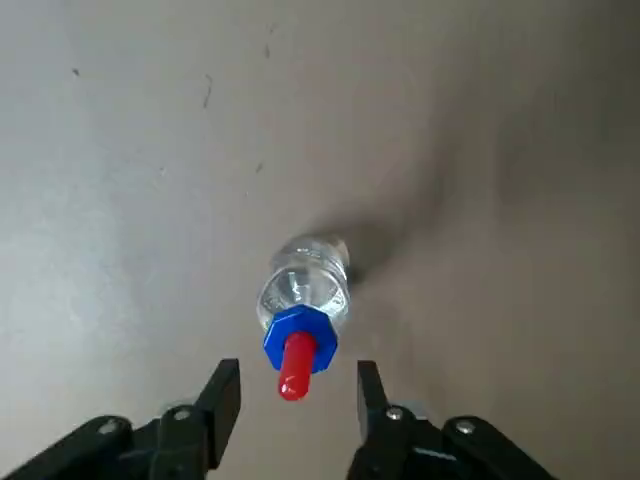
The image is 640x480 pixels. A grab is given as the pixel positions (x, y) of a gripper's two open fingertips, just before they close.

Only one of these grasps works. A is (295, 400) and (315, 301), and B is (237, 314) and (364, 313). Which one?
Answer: A

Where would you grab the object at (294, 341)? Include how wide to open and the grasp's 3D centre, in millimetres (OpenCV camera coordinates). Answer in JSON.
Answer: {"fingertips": [[260, 346], [345, 345]], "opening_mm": 41, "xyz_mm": [-9, 50, 187]}

